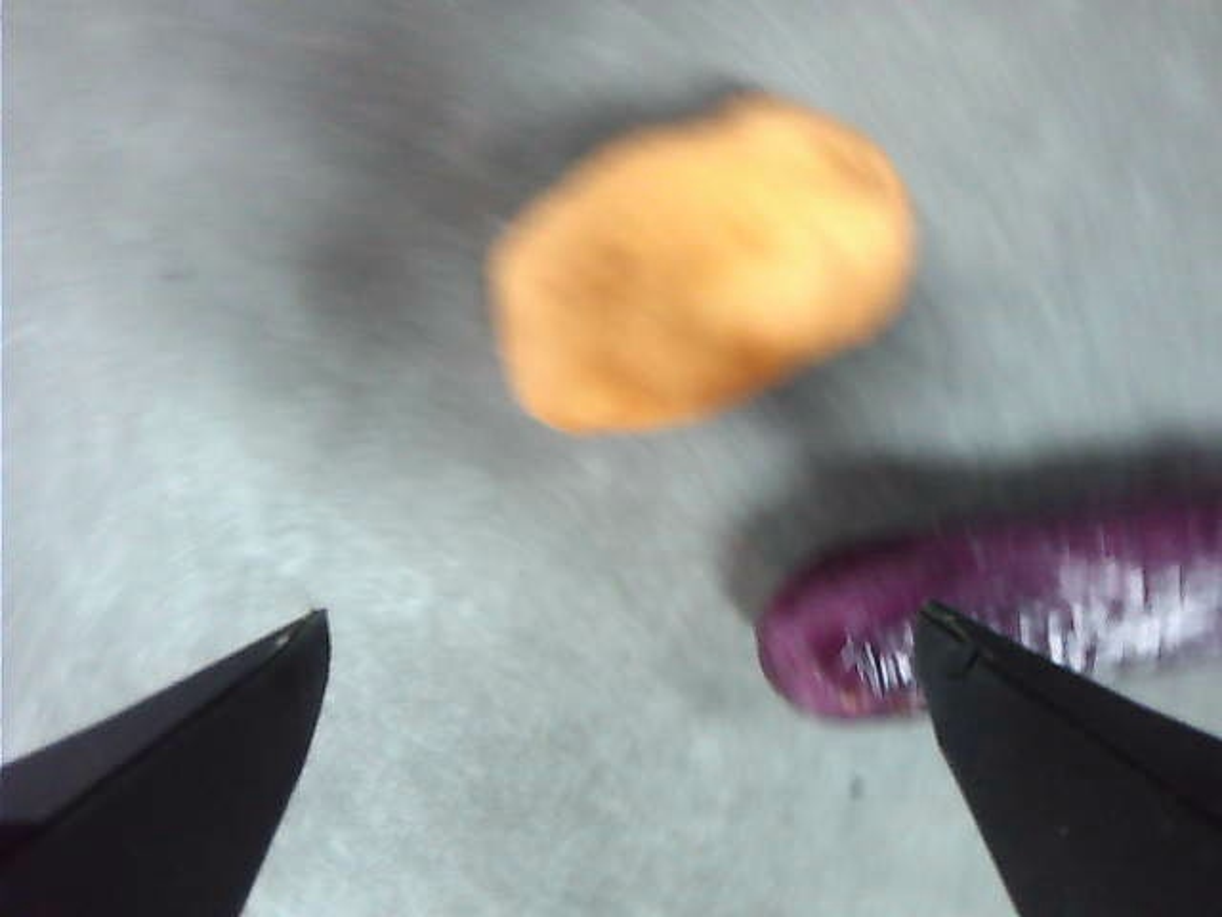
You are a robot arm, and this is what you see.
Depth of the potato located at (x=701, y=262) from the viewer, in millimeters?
Looks like 172 mm.

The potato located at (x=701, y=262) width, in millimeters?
It's about 59 mm across.

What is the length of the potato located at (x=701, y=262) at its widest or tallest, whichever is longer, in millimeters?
I'd say 93 mm.

